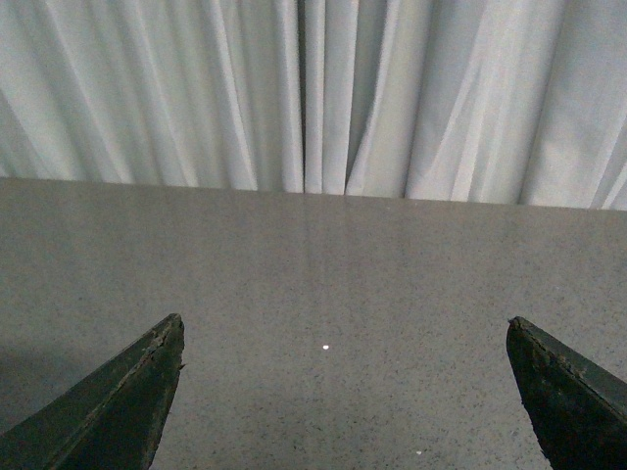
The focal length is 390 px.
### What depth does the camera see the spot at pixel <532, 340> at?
0.088 m

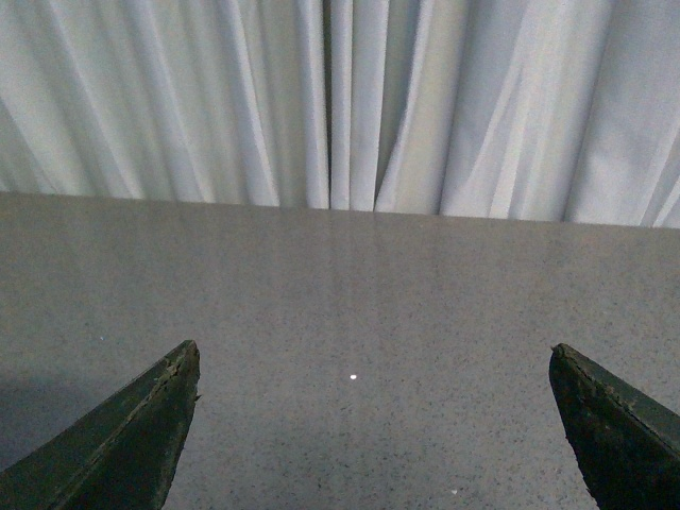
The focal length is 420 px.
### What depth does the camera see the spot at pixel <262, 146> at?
0.668 m

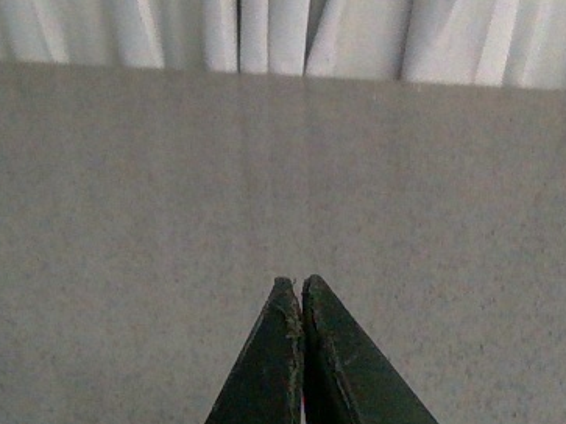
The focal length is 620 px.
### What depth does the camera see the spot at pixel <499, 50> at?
0.624 m

